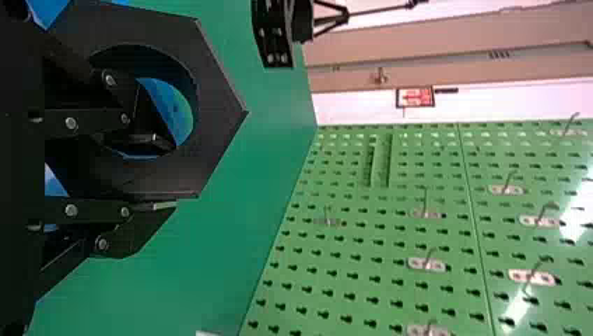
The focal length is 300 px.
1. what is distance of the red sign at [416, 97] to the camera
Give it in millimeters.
In camera coordinates, the red sign at [416, 97] has a depth of 1426 mm.
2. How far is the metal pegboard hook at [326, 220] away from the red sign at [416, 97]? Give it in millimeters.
The straight-line distance between the metal pegboard hook at [326, 220] and the red sign at [416, 97] is 904 mm.
